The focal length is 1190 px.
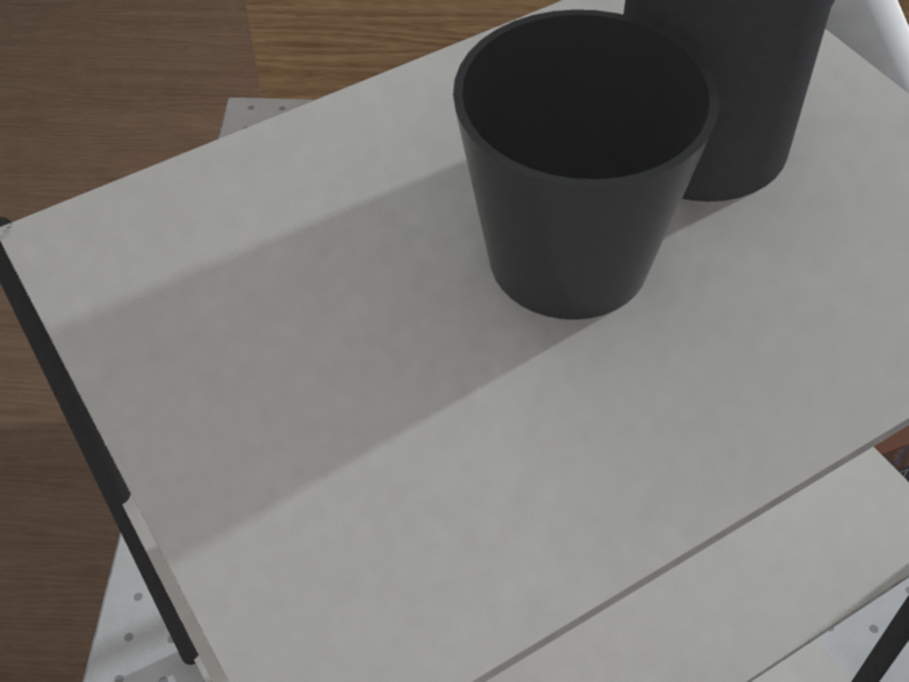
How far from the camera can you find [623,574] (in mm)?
366

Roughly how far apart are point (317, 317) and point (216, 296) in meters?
0.039

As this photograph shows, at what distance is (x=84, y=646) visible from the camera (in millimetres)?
1559

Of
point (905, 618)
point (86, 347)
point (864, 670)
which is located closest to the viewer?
point (86, 347)

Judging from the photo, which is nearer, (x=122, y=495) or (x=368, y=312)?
(x=368, y=312)

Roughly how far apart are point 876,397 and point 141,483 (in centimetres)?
24.8

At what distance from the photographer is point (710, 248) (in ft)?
1.469

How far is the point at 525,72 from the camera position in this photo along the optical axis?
41.6 centimetres

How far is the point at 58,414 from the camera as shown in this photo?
1.783 metres

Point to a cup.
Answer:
[585, 127]

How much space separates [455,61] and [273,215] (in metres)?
0.115

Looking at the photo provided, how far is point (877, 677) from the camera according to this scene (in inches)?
28.42

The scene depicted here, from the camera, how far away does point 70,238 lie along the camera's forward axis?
0.454m

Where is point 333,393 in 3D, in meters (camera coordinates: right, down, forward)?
(-0.042, 0.018, 0.409)

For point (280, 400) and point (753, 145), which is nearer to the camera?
point (280, 400)

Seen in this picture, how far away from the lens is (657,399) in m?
0.406

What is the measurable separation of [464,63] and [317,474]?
143 millimetres

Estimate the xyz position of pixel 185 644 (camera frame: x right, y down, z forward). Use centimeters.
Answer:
(-17.0, 19.1, 75.2)
